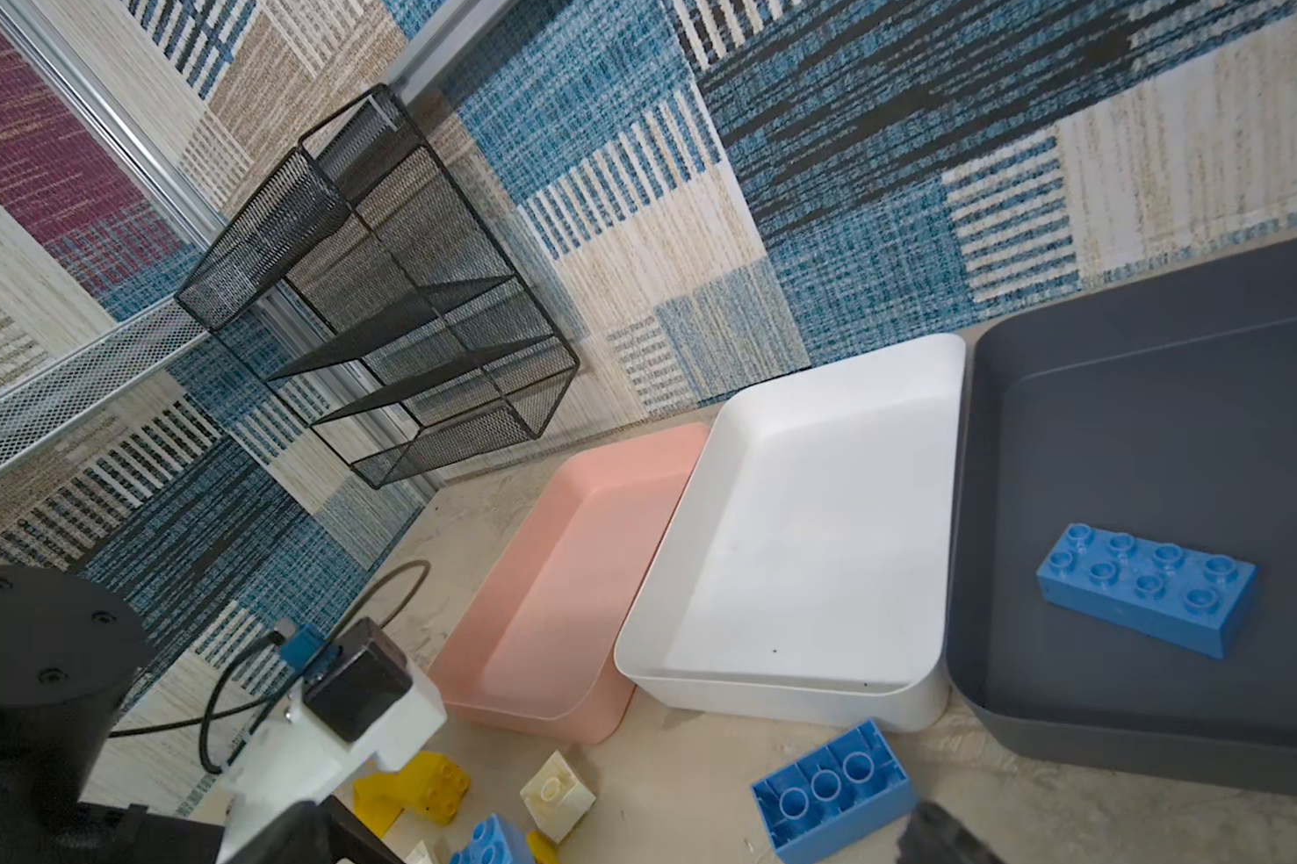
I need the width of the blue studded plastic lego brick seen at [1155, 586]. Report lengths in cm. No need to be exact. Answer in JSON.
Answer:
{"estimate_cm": 4}
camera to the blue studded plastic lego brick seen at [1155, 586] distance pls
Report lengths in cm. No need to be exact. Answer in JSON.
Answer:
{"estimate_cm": 24}
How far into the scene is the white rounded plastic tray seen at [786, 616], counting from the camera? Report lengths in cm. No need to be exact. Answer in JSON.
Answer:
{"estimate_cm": 36}
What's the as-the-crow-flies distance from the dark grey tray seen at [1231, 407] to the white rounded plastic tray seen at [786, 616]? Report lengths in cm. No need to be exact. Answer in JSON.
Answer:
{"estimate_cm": 24}
